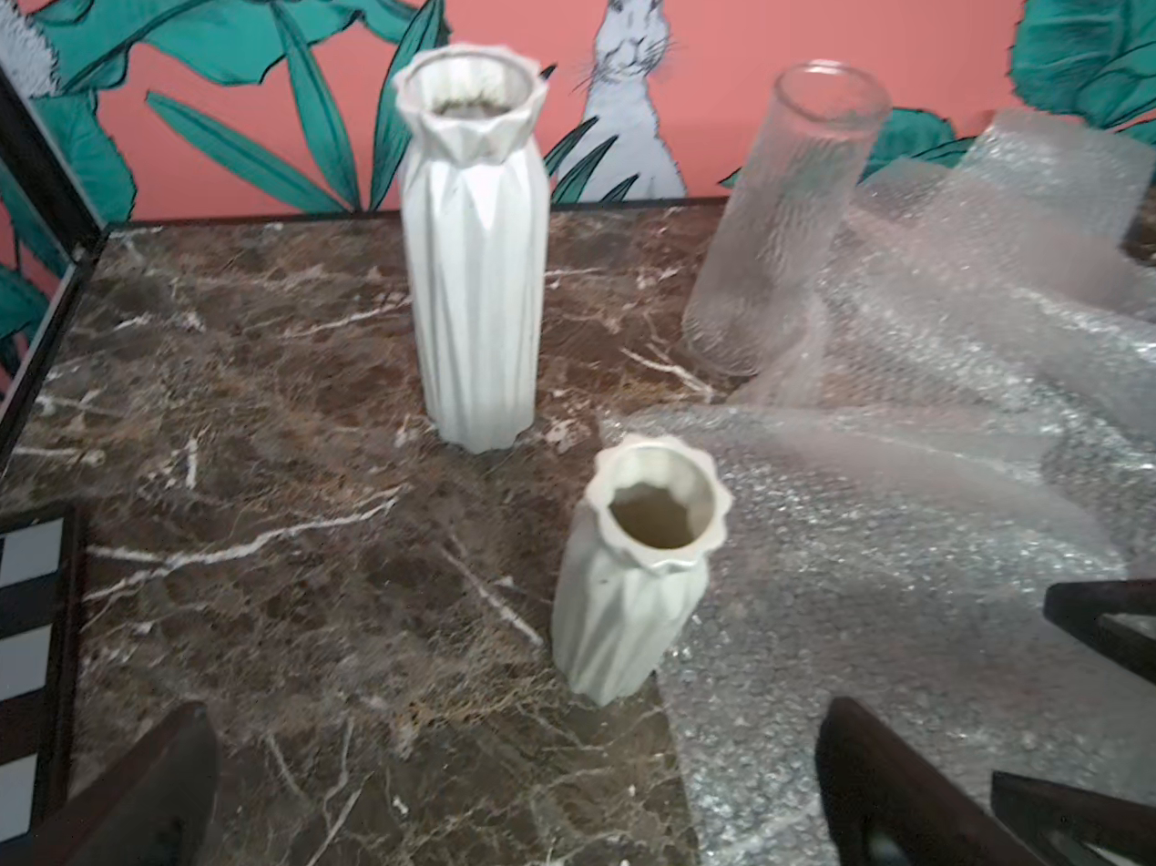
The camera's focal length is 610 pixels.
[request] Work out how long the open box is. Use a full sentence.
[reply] No open box in view, so I can't say.
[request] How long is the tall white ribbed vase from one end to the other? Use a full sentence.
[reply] The longest visible dimension of the tall white ribbed vase is 9 inches.
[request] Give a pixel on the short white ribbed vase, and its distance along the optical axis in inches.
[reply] (639, 584), 9 inches
